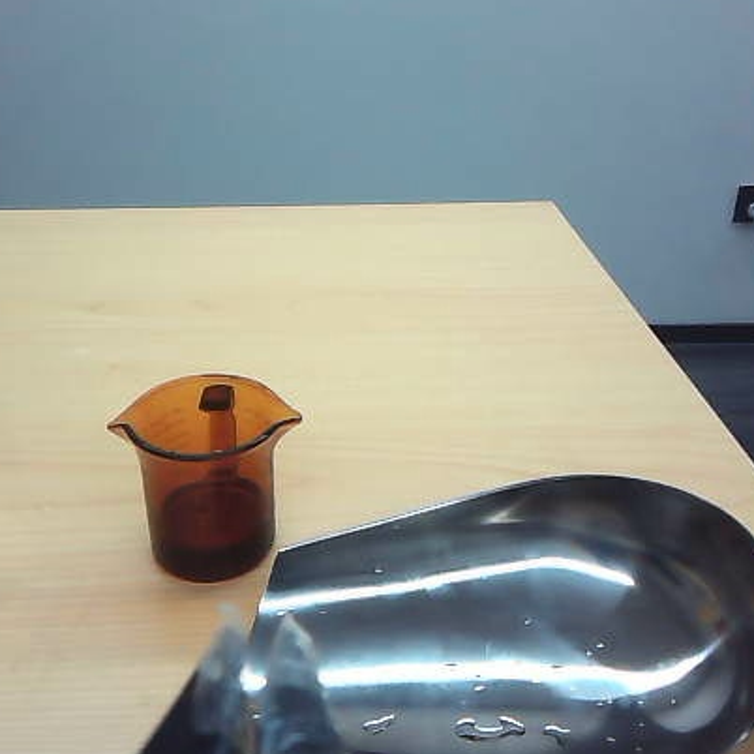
<question>If the gripper needs to reach the grenadine, does it go left or right from the camera's viewpoint?</question>
<answer>left</answer>
<question>Which direction, left or right, would you tug the grenadine to get it nearer the middle of the image?</question>
<answer>right</answer>
